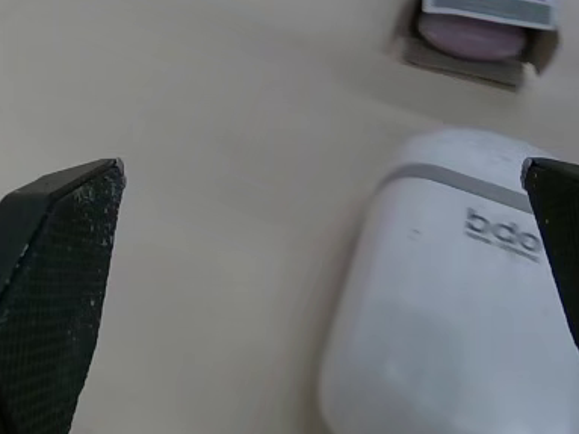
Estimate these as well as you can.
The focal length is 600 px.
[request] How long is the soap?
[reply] Around 4.7cm, longest side.
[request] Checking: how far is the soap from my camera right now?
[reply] 26.1cm from the camera.
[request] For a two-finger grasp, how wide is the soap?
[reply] roughly 1.8cm
